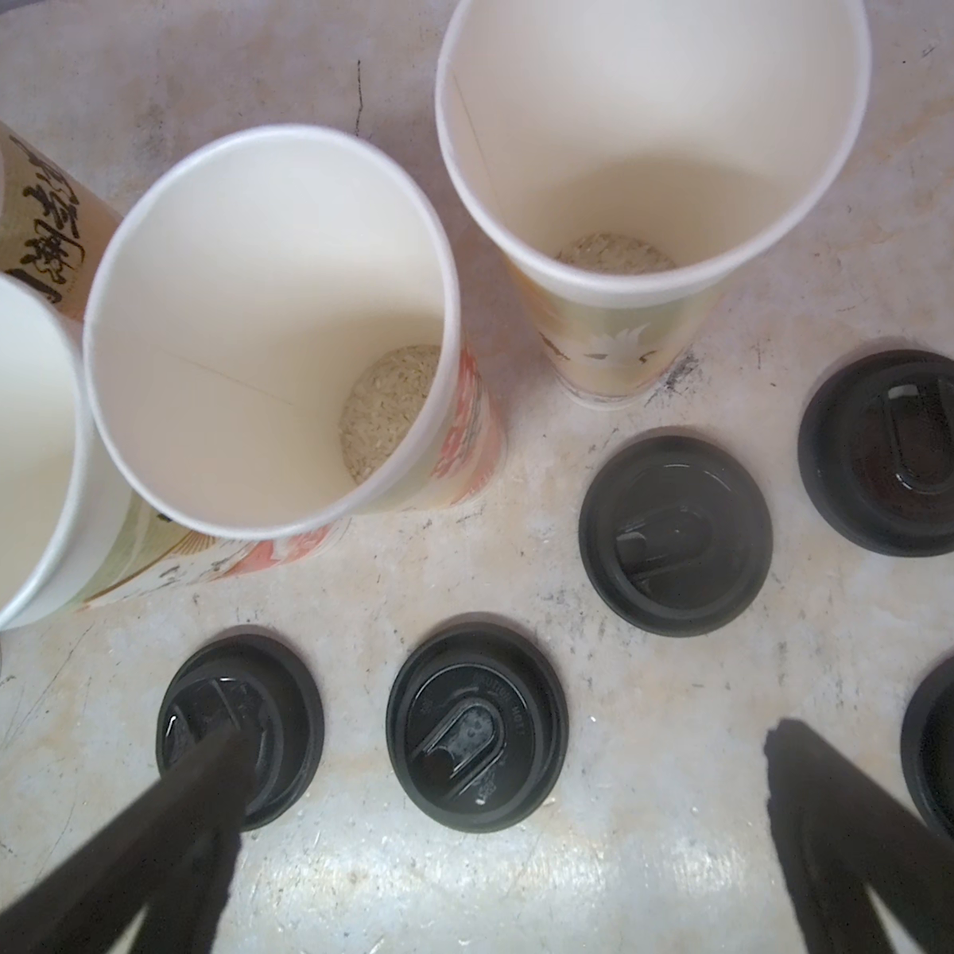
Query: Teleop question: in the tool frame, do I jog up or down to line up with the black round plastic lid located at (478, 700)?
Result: Down.
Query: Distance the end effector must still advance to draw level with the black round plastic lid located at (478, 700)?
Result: 11.7 cm.
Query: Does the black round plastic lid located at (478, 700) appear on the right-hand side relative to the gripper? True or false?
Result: False.
